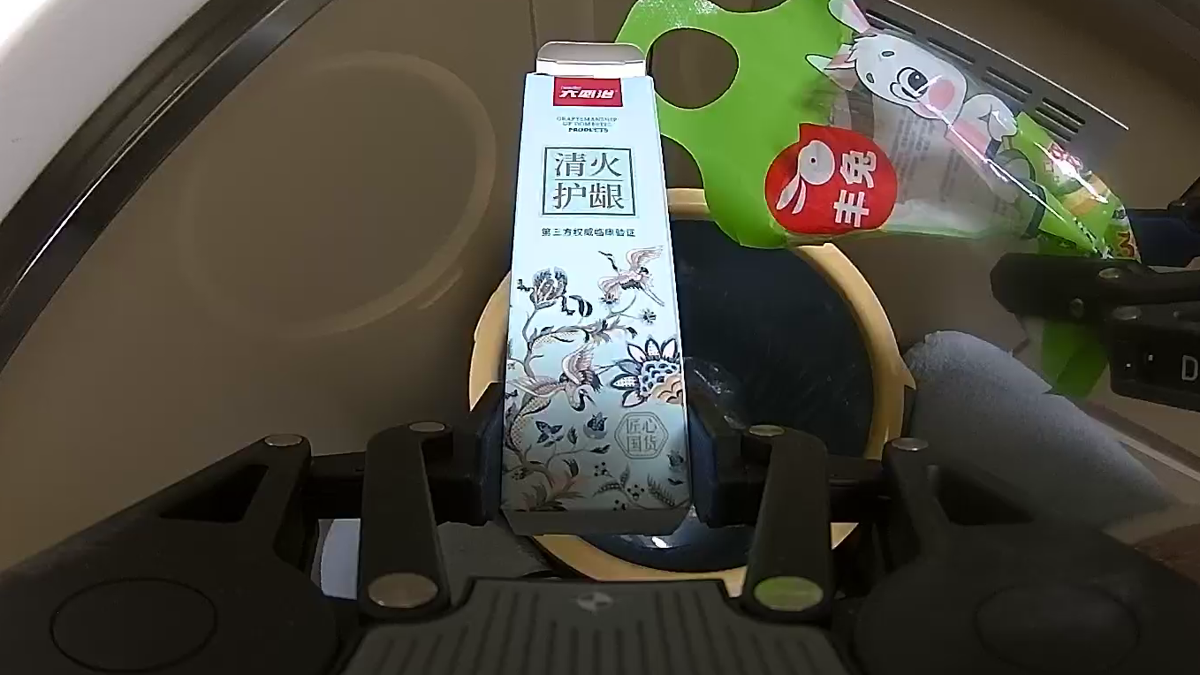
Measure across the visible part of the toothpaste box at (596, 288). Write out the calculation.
Real span ≈ 3.7 cm
Opposite edges: (507, 294), (675, 284)
Span in the image = √((675 - 507)² + (294 - 284)²) = 168 px
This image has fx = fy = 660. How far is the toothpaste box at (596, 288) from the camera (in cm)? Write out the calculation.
Distance = focal length × real span / span in the image = 660 × 3.7 / 168 = 14.5 cm
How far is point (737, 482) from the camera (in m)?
0.100
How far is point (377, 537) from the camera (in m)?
0.071
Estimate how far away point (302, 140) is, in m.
0.245
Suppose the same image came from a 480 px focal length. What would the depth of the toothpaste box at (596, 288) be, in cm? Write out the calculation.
Distance = focal length × real span / span in the image = 480 × 3.7 / 168 = 10.6 cm
